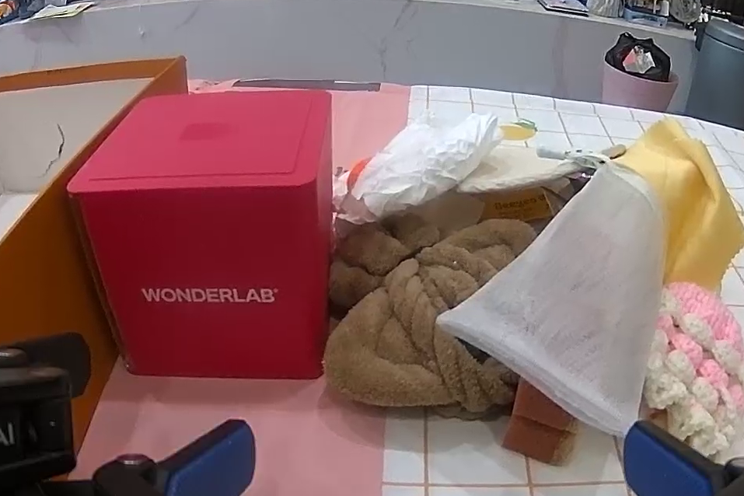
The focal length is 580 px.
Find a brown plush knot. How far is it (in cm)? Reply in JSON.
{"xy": [419, 323], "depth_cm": 27.0}
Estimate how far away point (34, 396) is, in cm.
8.2
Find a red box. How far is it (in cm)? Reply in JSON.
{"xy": [217, 238], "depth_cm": 23.5}
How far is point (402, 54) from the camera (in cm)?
167.6
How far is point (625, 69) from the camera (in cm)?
137.5
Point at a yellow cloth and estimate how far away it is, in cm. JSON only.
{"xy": [683, 199], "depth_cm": 29.7}
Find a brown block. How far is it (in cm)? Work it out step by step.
Position in the image: (539, 424)
Endpoints: (510, 415), (575, 433)
Apparent size = √((575 − 510)² + (433 − 415)²) = 67 px
True size ≈ 3.0 cm
Depth = focal length × true size ÷ apparent size = 580 × 3.0 ÷ 67 = 26.0 cm
